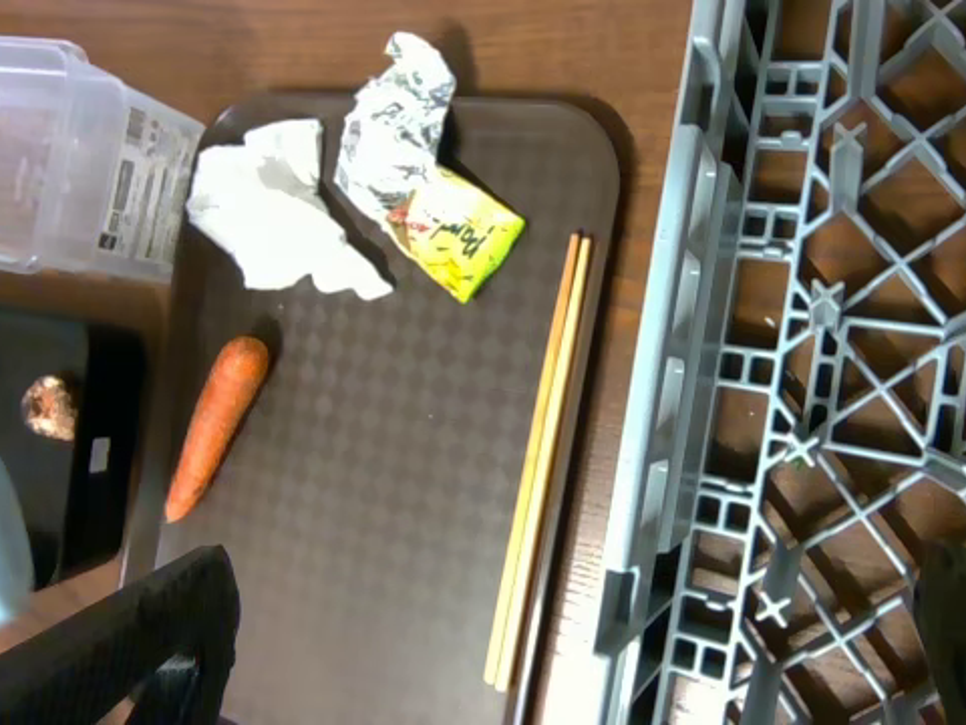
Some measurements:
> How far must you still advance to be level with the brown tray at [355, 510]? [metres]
0.24 metres
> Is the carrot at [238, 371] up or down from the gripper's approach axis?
Down
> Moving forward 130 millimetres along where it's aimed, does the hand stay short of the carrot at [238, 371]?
Yes
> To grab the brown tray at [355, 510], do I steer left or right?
Left
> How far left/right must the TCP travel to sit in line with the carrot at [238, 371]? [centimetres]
Left: 21 centimetres
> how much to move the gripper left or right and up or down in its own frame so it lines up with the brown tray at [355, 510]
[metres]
Left: 0.14 metres, down: 0.17 metres
